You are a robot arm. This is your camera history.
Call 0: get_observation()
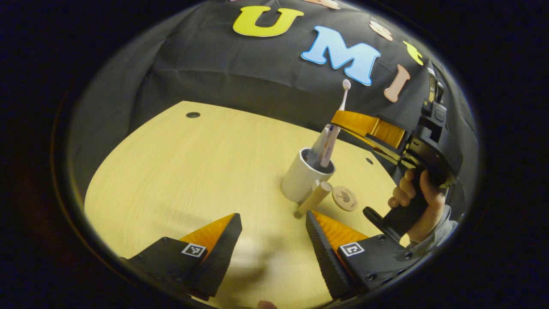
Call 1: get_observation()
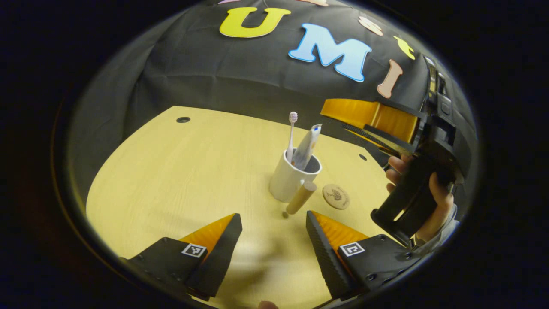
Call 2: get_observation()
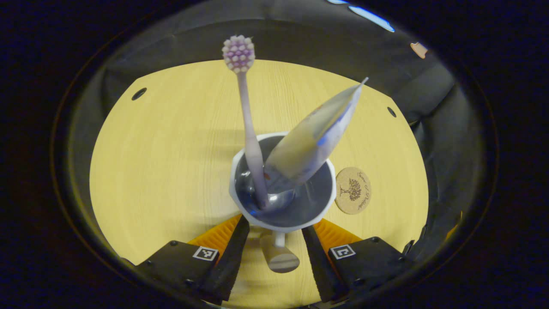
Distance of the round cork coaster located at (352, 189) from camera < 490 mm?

Yes.

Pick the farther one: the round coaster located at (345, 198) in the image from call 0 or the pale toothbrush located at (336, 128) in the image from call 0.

The round coaster.

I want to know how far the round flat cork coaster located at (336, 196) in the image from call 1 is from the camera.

About 347 mm.

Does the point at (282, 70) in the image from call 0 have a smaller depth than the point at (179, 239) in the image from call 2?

No.

